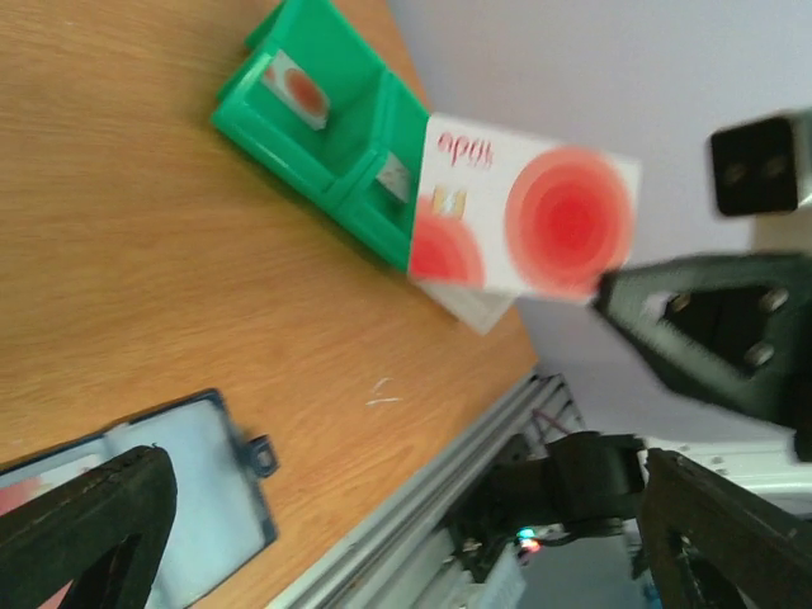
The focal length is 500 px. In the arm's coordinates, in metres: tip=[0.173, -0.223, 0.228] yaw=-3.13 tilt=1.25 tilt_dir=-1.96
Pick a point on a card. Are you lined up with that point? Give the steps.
Card: pixel (525, 215)
Going straight down, the gripper lands at: (13, 565)
Offset right in the picture ≈ 0.046 m
Offset up in the picture ≈ 0.096 m
Picture right, in the arm's axes = (cos(yaw), sin(yaw)) = (cos(-3.13), sin(-3.13)) = (-1.000, -0.012)
Picture up, in the arm's axes = (-sin(yaw), cos(yaw)) = (0.012, -1.000)
Move = offset right * picture right + offset up * picture up = 0.046 * (-1.000, -0.012) + 0.096 * (0.012, -1.000) = (-0.045, -0.097) m
Goal = tip + move = (0.173, -0.223) + (-0.045, -0.097) = (0.128, -0.320) m
Length of the move = sqrt((-0.045)^2 + (-0.097)^2) = 0.107 m
Lined up (within 0.02 m)? 0.107 >= 0.02, so no
